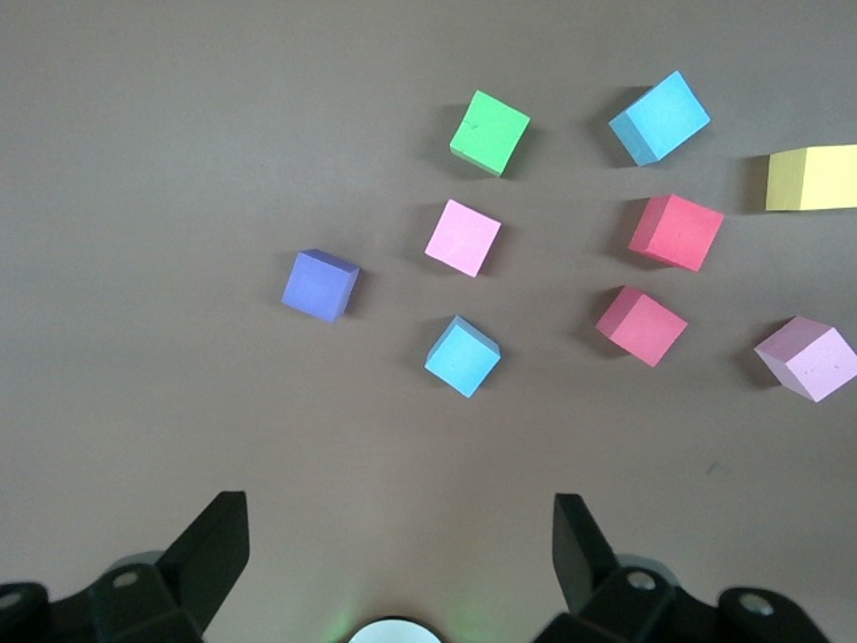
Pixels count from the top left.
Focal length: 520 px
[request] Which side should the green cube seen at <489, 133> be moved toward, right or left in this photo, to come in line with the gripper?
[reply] left
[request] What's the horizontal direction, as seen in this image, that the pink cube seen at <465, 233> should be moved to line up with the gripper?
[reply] left
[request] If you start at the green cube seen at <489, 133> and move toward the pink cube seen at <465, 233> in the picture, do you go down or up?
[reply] down
